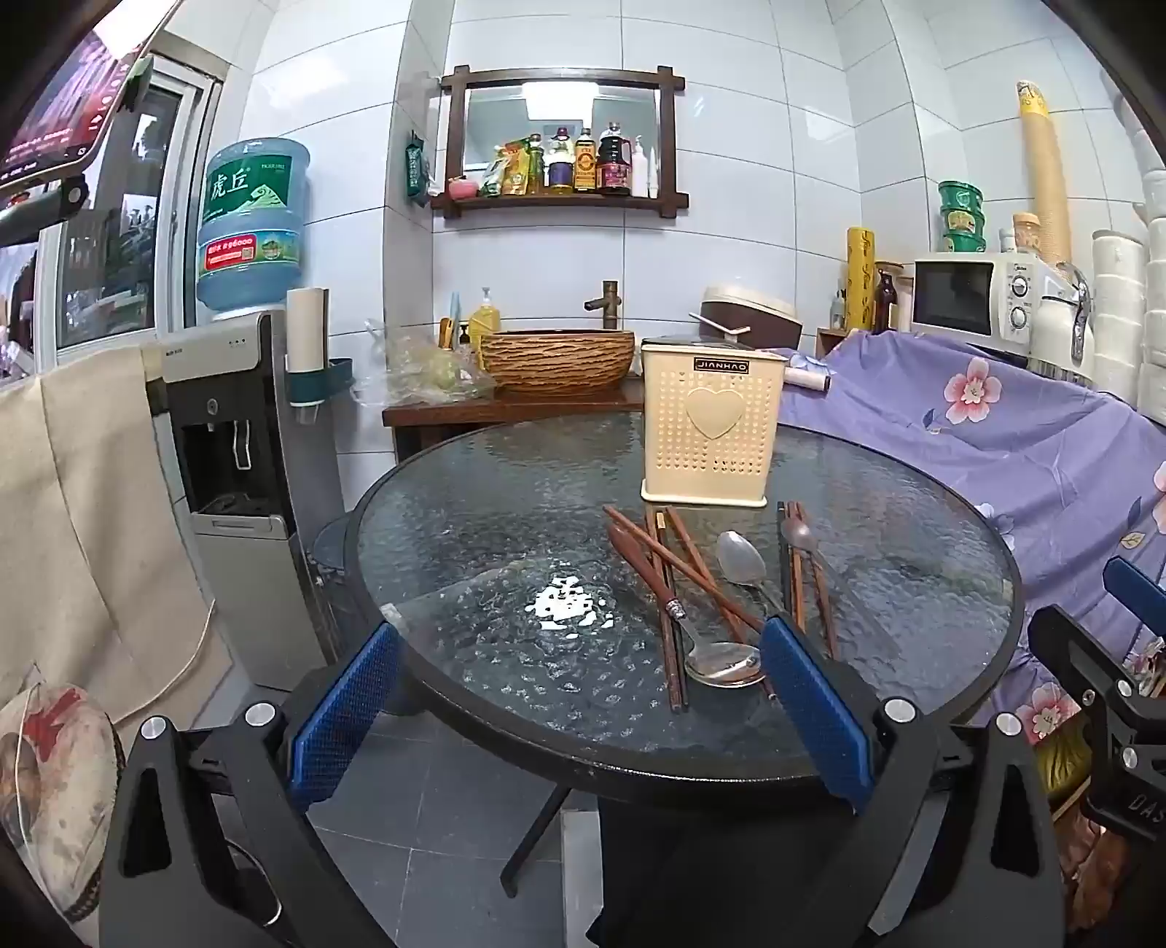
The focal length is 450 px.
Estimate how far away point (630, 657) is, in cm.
24.9
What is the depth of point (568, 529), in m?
0.41
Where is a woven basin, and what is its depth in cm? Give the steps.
Position in the image: (540, 360)
Edges: (557, 330), (558, 392)
Apparent span = √((558 - 557)² + (392 - 330)²) = 62 px
Real span ≈ 13.7 cm
Distance from the camera = focal length × real span / apparent span = 450 × 13.7 / 62 = 99.4 cm
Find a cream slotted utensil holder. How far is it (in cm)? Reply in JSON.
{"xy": [714, 396], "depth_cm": 40.7}
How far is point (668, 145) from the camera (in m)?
1.07
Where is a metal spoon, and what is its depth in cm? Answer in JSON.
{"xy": [714, 663], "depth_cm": 22.1}
